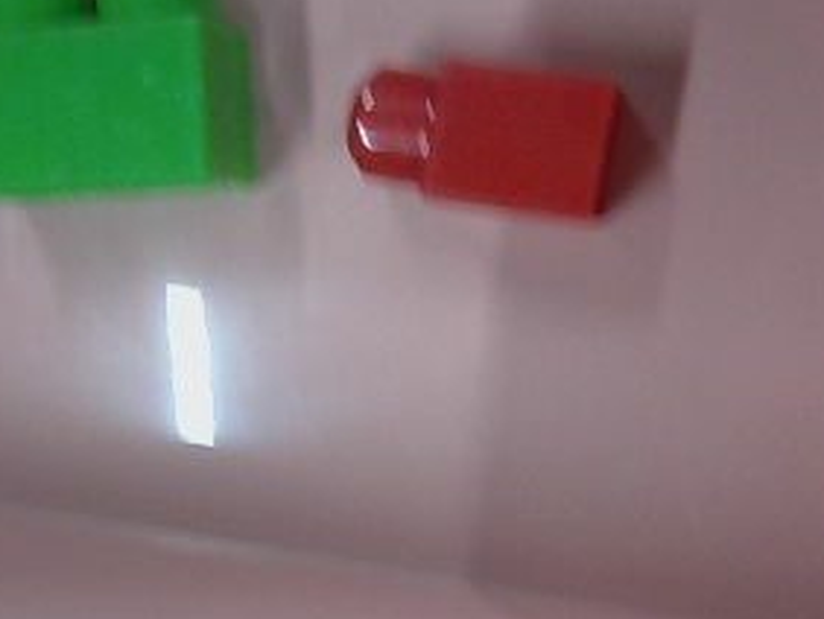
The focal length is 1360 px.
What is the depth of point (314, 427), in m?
0.342
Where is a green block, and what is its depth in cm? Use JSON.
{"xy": [74, 97], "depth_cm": 30.4}
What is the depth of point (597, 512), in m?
0.333
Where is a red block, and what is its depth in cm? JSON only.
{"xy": [498, 135], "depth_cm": 29.1}
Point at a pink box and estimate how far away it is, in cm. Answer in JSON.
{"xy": [328, 483], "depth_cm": 34.3}
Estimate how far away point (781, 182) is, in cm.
31.5
